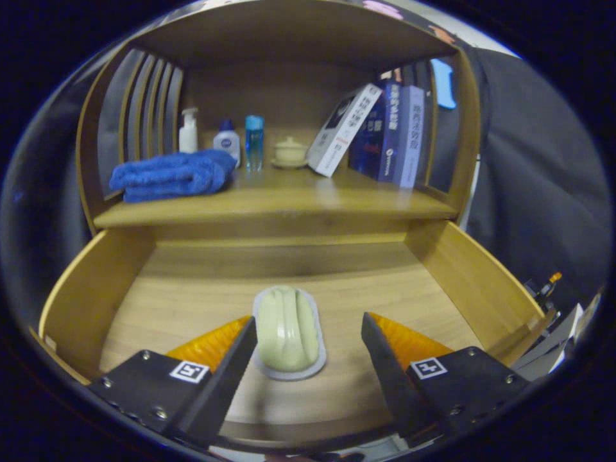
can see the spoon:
False
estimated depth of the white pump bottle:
361 millimetres
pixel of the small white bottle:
228,141
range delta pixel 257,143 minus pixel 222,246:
65 millimetres
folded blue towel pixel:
172,175
